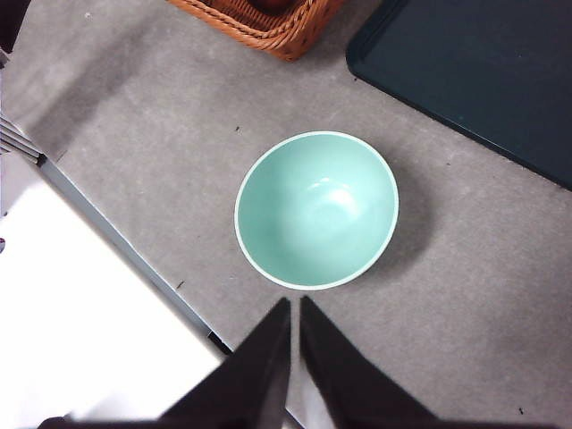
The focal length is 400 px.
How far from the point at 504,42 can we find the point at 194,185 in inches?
11.93

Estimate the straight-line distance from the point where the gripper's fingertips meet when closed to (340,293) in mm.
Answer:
203

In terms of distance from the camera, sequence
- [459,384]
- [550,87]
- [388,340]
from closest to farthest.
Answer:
1. [459,384]
2. [388,340]
3. [550,87]

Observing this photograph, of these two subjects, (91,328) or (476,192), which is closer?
(476,192)

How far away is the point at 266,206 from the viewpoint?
0.333 metres

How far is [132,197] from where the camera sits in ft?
1.341

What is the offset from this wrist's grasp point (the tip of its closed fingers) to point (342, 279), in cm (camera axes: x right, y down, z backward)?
(3.2, 1.4, -14.4)

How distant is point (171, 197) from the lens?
1.296 feet

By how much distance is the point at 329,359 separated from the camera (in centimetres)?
8.4

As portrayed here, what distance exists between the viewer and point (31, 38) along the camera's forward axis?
546 mm

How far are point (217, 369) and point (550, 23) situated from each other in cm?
39.2

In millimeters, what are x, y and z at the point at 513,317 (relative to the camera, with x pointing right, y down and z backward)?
(152, 72, -279)

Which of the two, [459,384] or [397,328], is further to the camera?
[397,328]

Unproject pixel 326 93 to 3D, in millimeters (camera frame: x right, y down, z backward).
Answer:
(32, -114, -382)

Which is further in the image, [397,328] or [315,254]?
[315,254]

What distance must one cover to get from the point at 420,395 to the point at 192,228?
23.5 centimetres

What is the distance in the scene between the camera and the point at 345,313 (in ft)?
1.030

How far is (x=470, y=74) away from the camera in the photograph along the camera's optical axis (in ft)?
1.123

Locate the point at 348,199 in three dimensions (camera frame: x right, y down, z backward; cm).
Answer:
(4.6, -1.1, -33.8)

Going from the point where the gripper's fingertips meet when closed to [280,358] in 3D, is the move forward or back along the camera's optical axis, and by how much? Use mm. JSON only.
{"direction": "back", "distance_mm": 32}

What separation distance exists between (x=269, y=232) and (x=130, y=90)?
259mm

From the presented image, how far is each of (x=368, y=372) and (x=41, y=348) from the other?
404 mm

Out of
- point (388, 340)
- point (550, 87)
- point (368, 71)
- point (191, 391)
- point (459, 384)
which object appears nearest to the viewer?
point (191, 391)

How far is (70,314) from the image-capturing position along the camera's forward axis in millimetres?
384

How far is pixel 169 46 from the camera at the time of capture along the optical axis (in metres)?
0.463

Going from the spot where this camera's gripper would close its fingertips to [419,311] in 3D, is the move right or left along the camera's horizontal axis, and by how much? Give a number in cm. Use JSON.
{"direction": "right", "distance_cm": 9.2}

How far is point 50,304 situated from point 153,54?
11.49 inches
